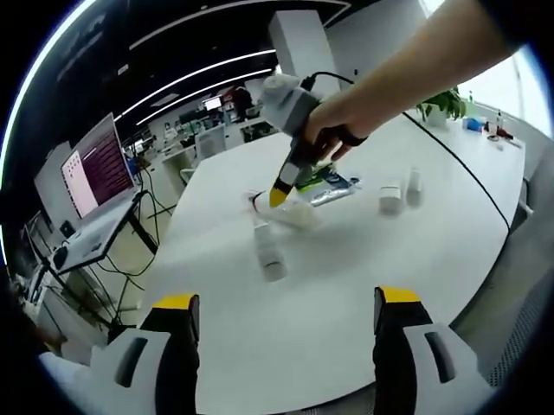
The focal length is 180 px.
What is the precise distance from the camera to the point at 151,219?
7.477ft

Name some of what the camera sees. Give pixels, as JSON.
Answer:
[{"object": "potted plant", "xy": [446, 105]}, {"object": "laptop", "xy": [93, 169]}]

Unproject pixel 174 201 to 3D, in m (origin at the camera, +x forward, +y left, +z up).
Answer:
(2.296, 1.508, 0.101)

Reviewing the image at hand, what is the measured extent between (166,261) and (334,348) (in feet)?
1.199

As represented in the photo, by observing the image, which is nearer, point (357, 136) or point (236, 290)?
point (357, 136)

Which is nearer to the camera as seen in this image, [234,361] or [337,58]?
[234,361]

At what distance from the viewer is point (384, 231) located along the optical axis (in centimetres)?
26.3

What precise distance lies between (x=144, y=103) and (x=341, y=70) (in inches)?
200.58

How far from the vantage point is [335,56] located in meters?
2.743

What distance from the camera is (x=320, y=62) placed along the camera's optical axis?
2288mm

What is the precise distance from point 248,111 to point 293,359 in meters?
4.121

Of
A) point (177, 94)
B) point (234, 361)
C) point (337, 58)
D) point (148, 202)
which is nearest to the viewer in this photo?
point (234, 361)

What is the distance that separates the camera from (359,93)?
0.508ft

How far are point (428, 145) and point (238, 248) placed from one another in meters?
0.705

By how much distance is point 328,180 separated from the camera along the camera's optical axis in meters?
0.430

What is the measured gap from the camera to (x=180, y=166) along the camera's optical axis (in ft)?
7.628

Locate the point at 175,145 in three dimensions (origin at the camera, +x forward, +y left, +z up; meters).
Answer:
(2.267, 1.548, 0.915)

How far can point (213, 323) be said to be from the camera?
205 millimetres
